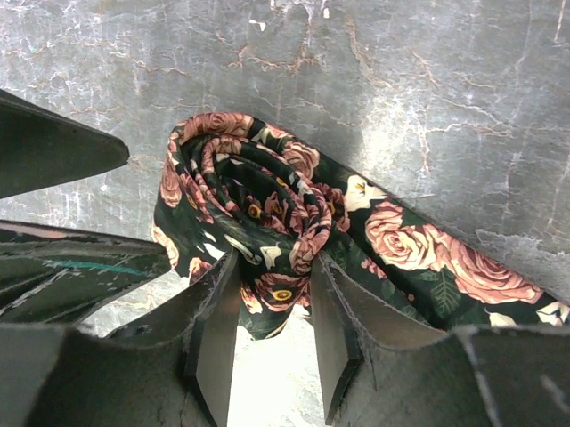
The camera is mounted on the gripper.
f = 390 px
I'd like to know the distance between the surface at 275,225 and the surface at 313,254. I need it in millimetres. I get 22 millimetres.
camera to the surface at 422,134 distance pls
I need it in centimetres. I'd say 15 centimetres.
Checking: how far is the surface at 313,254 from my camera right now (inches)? Close to 5 inches.
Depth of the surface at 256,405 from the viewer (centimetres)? That's 21 centimetres.
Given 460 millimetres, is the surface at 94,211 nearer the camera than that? Yes
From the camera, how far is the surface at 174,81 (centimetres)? 21 centimetres from the camera.
